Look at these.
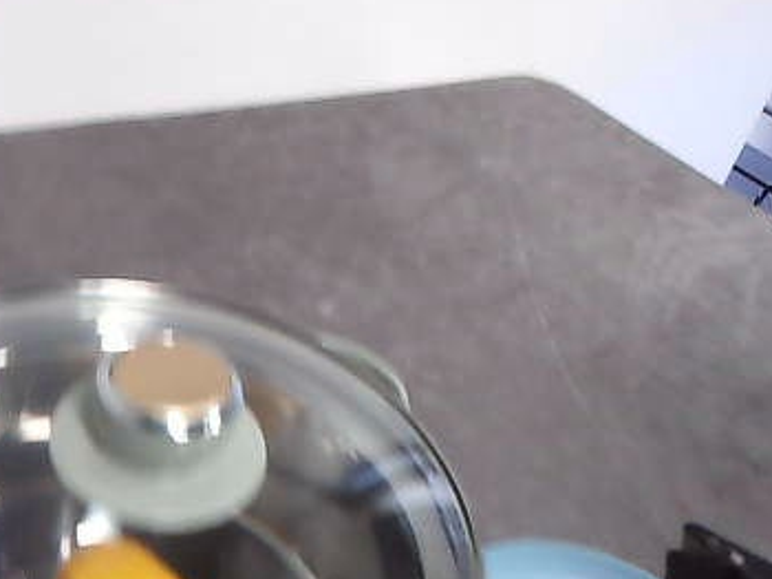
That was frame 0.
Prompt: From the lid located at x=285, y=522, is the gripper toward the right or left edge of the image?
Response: right

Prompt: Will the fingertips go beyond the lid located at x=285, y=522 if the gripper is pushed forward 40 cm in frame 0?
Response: yes

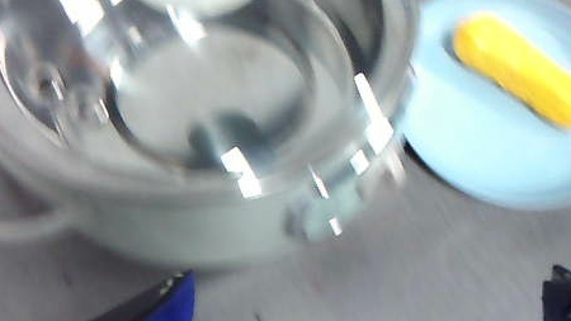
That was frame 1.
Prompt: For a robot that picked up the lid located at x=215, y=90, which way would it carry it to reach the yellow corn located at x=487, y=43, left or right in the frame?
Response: right

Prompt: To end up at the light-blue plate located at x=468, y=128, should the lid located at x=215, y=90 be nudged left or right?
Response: right

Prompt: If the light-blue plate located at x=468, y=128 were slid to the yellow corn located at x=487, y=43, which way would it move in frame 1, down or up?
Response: up

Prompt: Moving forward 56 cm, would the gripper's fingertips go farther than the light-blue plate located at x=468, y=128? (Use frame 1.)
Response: yes

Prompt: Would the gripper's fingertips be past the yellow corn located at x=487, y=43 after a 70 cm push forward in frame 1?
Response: yes

